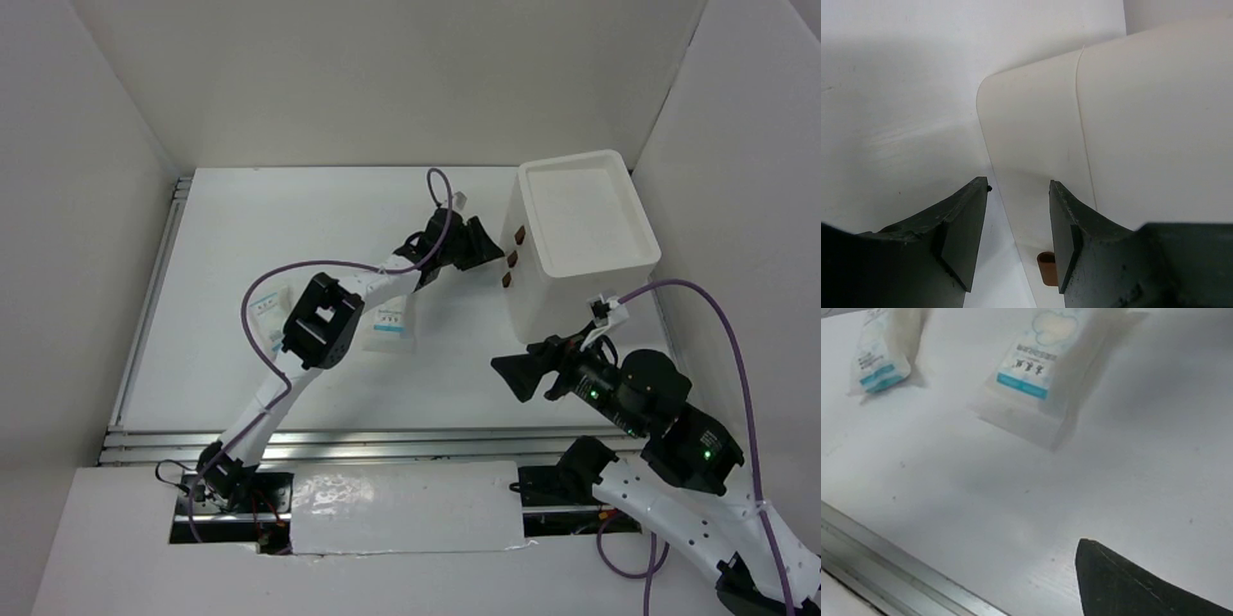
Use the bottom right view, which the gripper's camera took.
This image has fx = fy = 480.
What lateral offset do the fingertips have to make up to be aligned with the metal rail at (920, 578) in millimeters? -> left by 32
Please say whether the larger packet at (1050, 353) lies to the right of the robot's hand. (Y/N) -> Y
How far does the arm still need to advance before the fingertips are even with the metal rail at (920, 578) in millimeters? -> 163
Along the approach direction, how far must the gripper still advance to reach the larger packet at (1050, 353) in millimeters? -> 314
